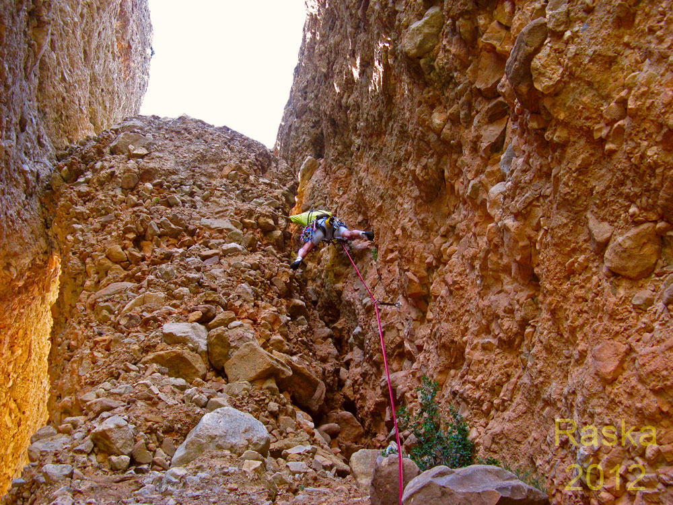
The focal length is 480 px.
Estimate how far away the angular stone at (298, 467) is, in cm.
436.3
